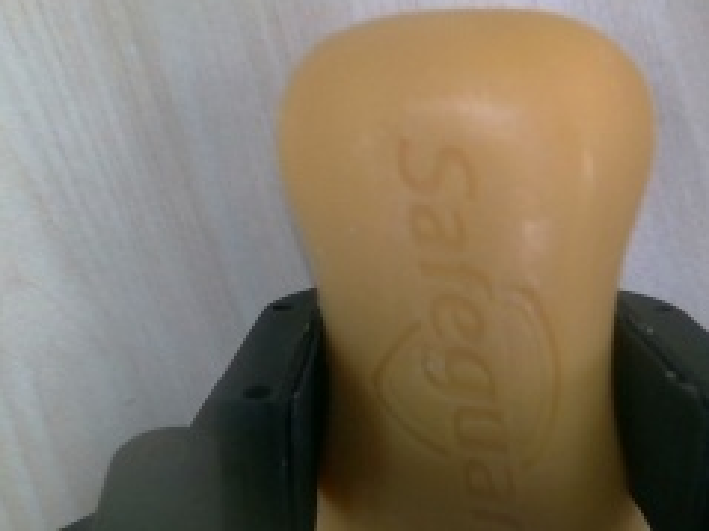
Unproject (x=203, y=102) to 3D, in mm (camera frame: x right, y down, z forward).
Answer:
(-25, -27, 112)

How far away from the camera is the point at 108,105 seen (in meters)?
0.113

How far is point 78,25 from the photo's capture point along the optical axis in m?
0.113

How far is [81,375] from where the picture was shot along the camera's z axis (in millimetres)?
118

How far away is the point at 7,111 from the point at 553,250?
96mm

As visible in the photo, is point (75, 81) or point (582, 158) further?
point (75, 81)

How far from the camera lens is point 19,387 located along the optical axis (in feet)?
0.392

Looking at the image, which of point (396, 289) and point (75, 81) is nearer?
point (396, 289)

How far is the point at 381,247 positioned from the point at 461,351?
14 mm

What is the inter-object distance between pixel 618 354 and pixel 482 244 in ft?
0.088

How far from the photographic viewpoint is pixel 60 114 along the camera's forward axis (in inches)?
4.51

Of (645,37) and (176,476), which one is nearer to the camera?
(176,476)

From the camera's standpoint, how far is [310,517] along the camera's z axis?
7.5cm

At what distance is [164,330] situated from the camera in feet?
0.378

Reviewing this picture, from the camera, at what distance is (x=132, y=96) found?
11.3 centimetres

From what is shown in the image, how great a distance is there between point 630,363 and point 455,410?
0.023 meters

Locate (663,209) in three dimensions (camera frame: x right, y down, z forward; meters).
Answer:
(0.051, -0.009, 0.103)

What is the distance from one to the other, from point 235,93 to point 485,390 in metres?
0.068

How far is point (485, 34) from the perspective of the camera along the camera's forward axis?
0.068 metres

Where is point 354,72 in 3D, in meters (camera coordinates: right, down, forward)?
(0.000, -0.020, 0.069)

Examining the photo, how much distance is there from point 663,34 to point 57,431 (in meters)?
0.124
